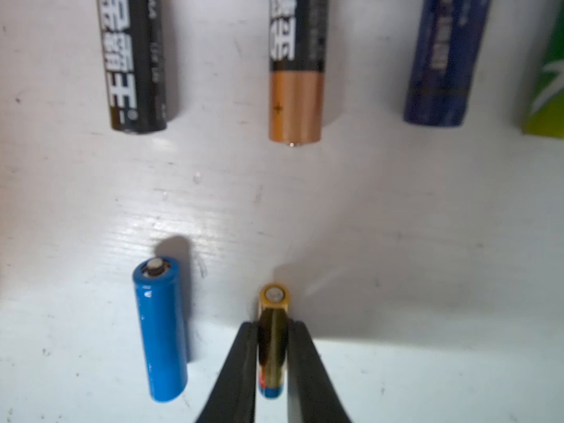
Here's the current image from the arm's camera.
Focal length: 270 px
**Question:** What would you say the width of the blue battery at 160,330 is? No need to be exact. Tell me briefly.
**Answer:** Roughly 14 mm.

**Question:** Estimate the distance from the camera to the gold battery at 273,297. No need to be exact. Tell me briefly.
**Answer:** Close to 86 mm.

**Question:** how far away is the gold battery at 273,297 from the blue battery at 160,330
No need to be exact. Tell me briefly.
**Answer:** Somewhere around 38 mm.

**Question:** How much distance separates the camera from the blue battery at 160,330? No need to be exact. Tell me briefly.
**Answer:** 86 mm, roughly.

